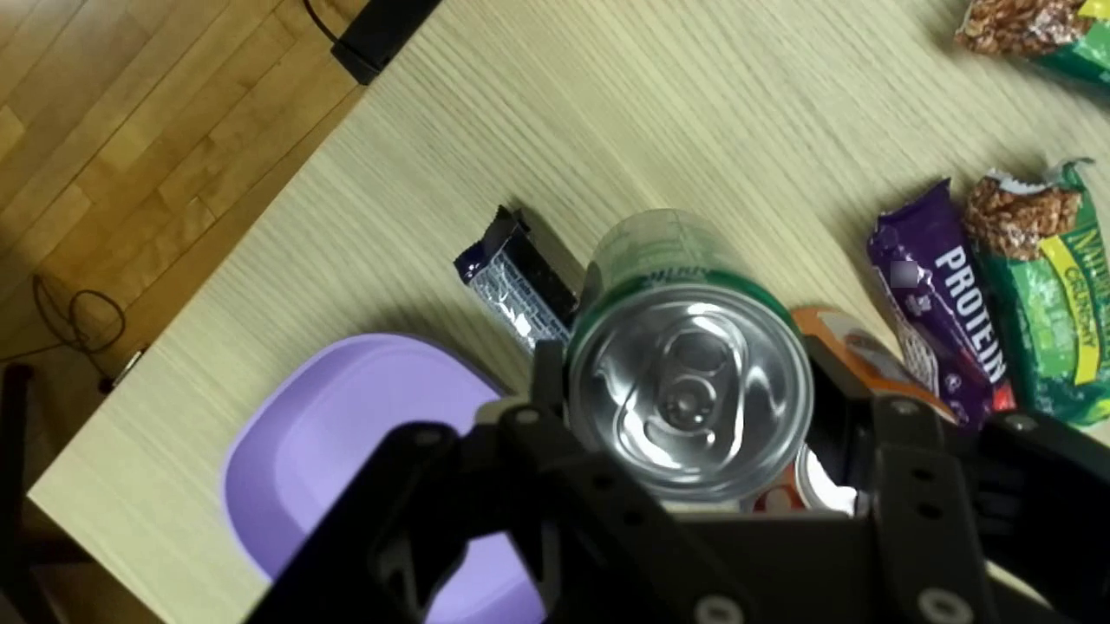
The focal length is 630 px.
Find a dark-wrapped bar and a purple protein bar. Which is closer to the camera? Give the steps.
Dark-wrapped bar: pixel (521, 295), depth ≈ 29.9 cm
Purple protein bar: pixel (942, 303), depth ≈ 26.0 cm
Compare the depths: 26.0 < 29.9
Closer: purple protein bar
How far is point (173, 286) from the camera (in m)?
1.211
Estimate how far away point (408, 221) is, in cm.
31.9
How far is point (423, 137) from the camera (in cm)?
30.6
